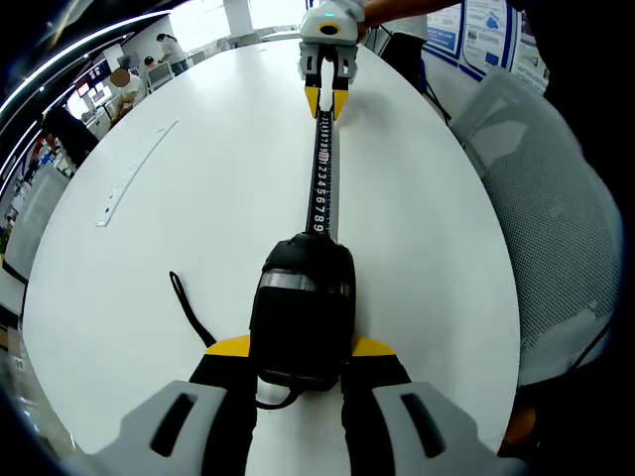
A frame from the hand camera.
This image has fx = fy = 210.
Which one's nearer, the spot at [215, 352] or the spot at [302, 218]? the spot at [215, 352]
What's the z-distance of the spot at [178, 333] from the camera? 166 millimeters
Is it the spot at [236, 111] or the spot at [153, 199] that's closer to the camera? the spot at [153, 199]
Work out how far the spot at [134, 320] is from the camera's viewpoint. 174 millimeters
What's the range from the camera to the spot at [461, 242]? 180 millimeters
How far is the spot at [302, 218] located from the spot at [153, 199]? 251 millimeters
